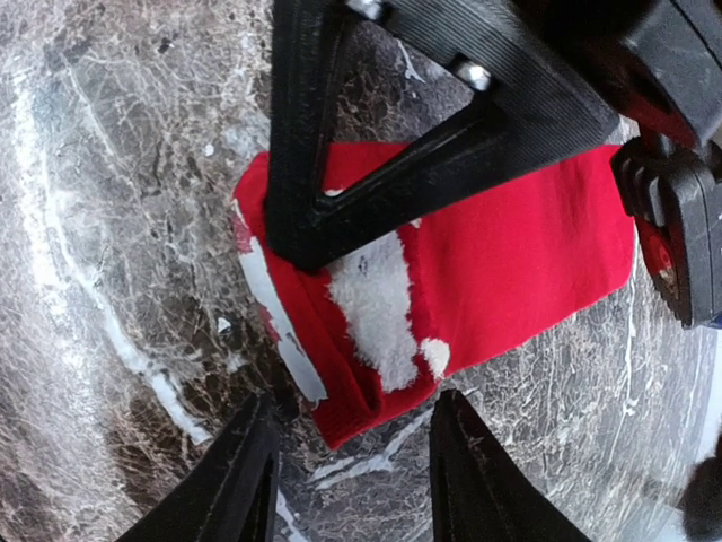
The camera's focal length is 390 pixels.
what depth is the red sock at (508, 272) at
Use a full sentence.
The red sock at (508, 272) lies at roughly 144 mm from the camera.

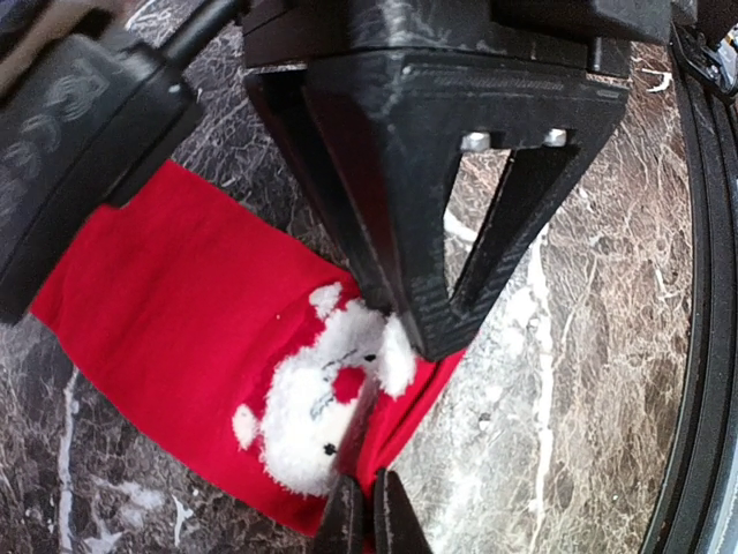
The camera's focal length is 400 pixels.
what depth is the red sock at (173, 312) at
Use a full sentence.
The red sock at (173, 312) lies at roughly 116 mm from the camera.

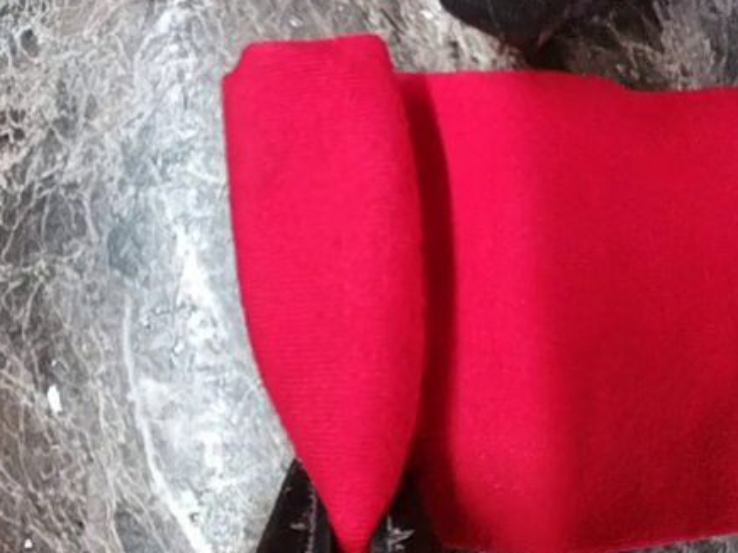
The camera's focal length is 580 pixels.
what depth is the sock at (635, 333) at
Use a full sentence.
The sock at (635, 333) lies at roughly 88 mm from the camera.

